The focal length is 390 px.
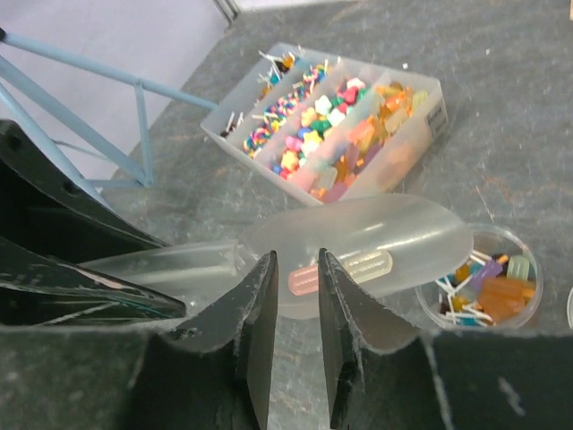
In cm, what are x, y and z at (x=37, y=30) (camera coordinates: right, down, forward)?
(-41.2, -30.5, 65.4)

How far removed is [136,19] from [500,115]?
689mm

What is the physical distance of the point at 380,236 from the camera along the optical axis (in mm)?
205

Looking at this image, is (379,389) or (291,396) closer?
(379,389)

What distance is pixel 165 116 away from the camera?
0.743 meters

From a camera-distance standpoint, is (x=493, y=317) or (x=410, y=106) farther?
(x=410, y=106)

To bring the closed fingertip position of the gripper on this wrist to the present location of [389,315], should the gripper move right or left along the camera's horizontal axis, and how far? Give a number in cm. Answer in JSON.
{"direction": "right", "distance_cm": 1.8}

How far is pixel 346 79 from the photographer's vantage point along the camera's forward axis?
18.77 inches

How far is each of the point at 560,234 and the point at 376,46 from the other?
1.197 ft

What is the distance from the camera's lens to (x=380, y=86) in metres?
0.423

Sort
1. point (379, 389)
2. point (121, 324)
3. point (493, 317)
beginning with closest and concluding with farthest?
point (379, 389), point (121, 324), point (493, 317)

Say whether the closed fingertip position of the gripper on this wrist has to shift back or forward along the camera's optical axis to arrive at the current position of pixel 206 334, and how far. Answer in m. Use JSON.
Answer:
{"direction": "back", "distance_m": 0.077}

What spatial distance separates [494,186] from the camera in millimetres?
348

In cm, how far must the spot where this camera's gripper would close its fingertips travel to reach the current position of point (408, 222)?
8.2

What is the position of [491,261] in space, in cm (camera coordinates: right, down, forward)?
(15.8, 3.6, 29.1)

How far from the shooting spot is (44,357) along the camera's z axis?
33 millimetres

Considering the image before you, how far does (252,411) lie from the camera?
0.073 metres

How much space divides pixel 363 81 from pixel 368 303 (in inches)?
16.52

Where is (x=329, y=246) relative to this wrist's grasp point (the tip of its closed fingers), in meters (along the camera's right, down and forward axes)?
(0.019, 0.000, 0.062)

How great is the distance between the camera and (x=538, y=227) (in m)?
0.312

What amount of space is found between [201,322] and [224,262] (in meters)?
0.129

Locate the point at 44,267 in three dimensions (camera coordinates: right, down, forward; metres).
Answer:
(-0.108, 0.023, 0.177)

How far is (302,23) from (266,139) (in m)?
0.302

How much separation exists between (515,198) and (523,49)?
0.194 meters

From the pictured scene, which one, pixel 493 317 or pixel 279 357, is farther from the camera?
pixel 279 357

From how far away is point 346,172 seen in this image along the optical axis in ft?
1.362

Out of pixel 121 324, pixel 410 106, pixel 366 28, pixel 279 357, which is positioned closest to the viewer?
pixel 121 324
